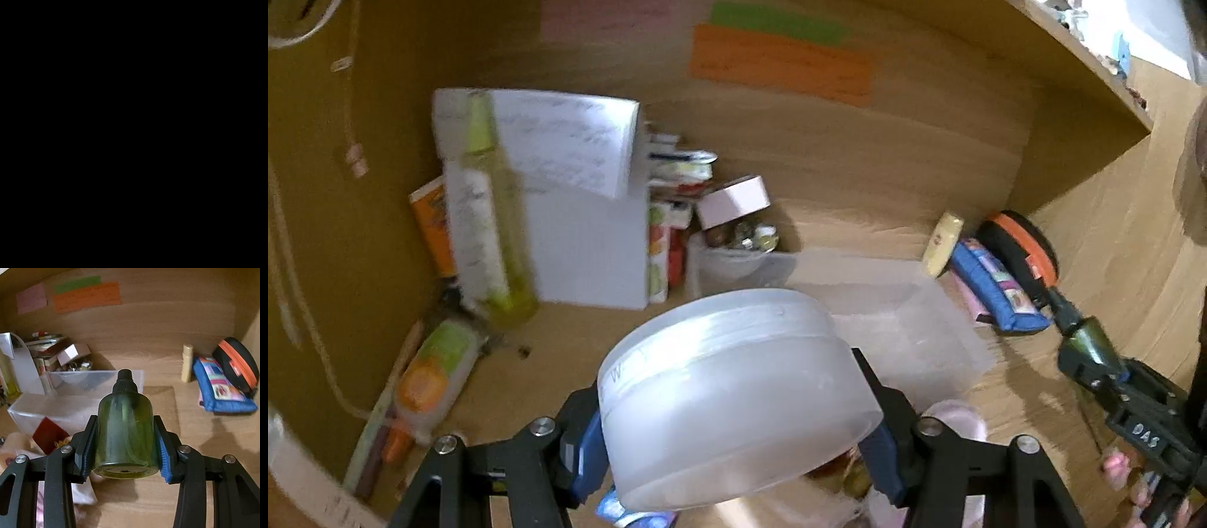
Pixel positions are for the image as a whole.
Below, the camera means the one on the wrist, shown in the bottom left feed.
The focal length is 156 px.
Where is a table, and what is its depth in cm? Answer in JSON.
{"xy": [214, 423], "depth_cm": 26.5}
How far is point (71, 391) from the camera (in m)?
0.391
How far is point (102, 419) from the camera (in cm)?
9.5
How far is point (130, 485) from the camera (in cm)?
19.0
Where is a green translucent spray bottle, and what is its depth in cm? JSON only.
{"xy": [126, 430], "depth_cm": 8.4}
